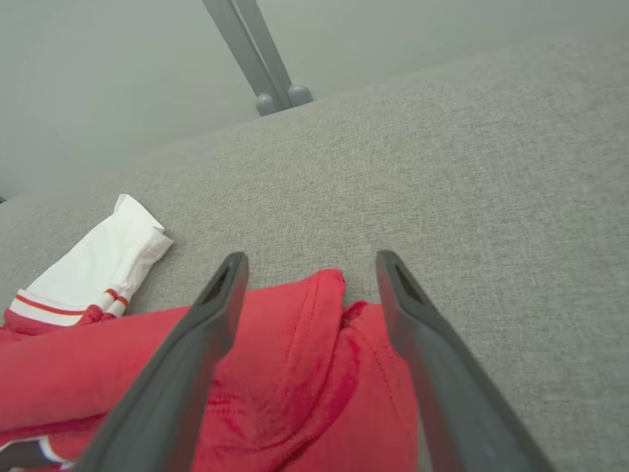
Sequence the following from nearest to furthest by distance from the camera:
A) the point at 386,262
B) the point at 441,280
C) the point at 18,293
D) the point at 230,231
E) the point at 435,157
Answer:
1. the point at 386,262
2. the point at 441,280
3. the point at 435,157
4. the point at 230,231
5. the point at 18,293

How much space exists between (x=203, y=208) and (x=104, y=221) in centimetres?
11.5

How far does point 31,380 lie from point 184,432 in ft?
0.37

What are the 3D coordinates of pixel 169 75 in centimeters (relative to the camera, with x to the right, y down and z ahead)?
(-27.2, -30.0, 58.5)

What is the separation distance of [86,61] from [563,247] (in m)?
0.76

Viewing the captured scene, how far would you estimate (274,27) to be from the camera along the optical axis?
1.661 feet

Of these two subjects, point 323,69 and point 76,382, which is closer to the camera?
point 76,382

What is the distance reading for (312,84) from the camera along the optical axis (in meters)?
0.58

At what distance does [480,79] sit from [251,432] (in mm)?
266

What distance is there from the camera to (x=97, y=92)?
62.4cm

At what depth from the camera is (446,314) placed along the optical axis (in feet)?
0.49

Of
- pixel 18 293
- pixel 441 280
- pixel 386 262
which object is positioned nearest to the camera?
pixel 386 262

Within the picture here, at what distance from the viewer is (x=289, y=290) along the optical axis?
0.16 meters

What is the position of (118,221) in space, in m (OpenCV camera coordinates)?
(-0.176, -0.013, 0.280)

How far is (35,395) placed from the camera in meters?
0.12

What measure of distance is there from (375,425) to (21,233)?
44.2 cm

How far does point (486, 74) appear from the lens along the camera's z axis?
0.24 meters

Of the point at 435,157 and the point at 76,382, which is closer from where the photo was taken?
the point at 76,382

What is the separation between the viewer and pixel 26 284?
0.28 meters

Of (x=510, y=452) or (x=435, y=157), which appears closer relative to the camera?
(x=510, y=452)

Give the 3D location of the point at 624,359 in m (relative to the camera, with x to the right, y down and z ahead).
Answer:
(0.116, 0.046, 0.121)

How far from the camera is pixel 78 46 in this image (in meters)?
0.55

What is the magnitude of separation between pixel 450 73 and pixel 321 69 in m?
0.36
